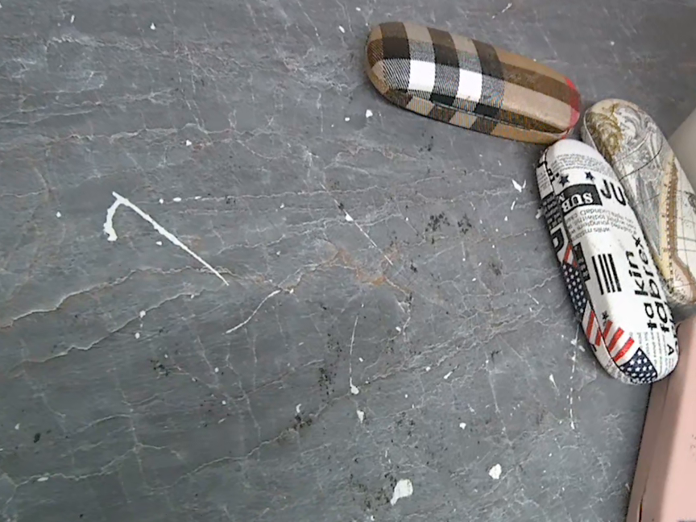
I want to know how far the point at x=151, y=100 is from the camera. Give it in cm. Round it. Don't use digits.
thirty-two centimetres

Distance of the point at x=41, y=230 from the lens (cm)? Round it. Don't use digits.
twenty-eight centimetres

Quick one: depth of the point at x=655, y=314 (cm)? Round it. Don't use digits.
thirty centimetres

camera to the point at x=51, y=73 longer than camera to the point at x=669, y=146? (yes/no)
no

